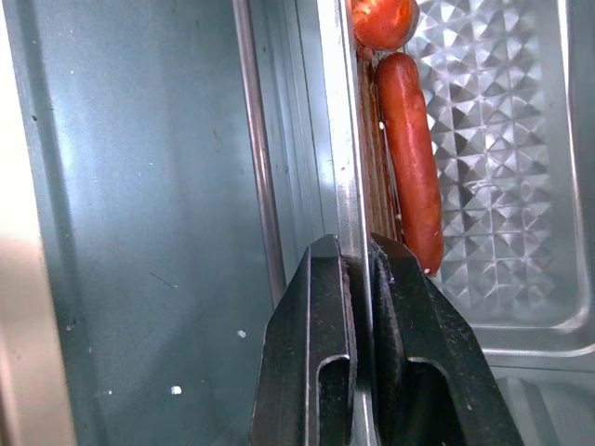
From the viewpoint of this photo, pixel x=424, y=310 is 6.5cm away.
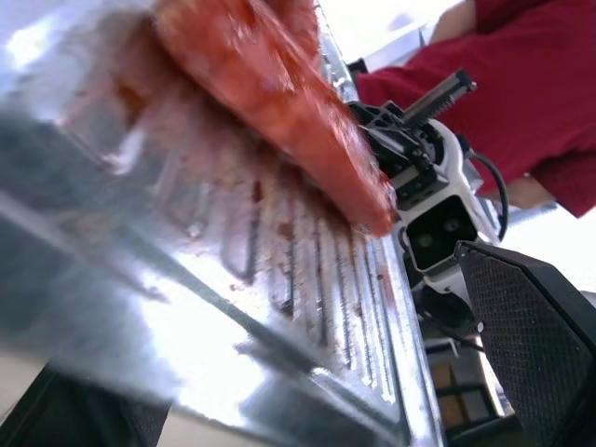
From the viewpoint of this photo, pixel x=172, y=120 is 8.0cm away.
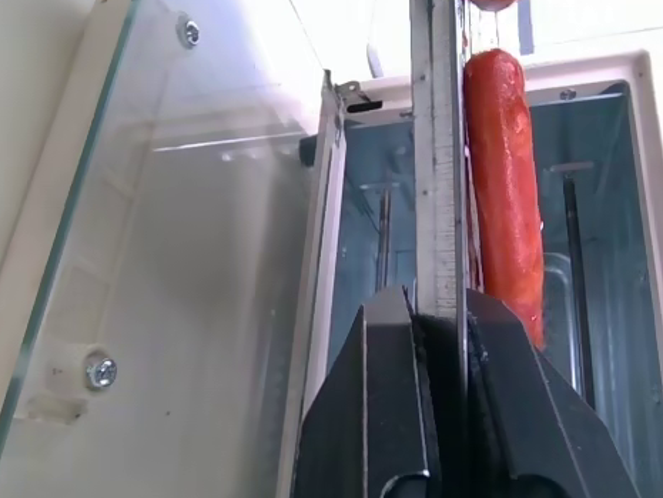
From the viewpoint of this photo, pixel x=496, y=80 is 12.8cm away.
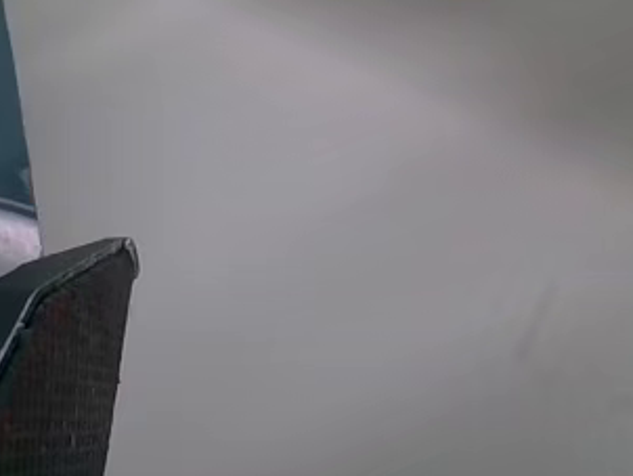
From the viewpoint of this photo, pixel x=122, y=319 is 9.8cm away.
